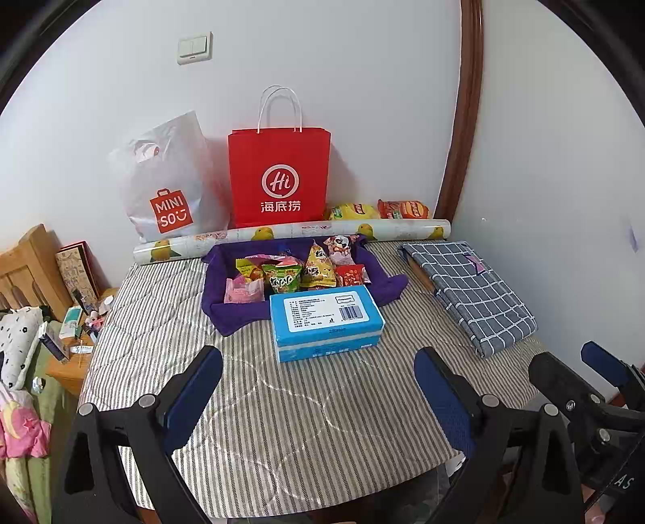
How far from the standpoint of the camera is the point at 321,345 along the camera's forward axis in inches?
13.44

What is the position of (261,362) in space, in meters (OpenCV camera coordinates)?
(-0.084, 0.122, 0.343)

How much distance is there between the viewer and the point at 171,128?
0.350m

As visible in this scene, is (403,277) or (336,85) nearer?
(403,277)

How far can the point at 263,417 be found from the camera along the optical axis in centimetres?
27.7

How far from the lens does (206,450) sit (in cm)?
22.8

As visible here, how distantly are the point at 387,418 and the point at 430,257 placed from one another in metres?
0.381

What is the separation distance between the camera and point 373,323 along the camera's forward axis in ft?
1.127

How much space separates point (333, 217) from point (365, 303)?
34.2cm

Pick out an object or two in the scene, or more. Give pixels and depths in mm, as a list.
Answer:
- worktop (306, 423): 276 mm
- purple cloth tray (218, 278): 433 mm

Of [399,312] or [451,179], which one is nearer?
[399,312]

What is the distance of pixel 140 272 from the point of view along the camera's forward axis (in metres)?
0.483

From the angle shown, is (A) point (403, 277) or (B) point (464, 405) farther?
(A) point (403, 277)

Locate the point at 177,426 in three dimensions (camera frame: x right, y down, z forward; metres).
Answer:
(-0.047, 0.049, 0.062)

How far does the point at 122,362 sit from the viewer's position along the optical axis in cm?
30.0

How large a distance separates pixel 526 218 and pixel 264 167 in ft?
2.278

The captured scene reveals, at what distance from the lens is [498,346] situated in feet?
1.142

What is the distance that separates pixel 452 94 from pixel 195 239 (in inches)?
34.22
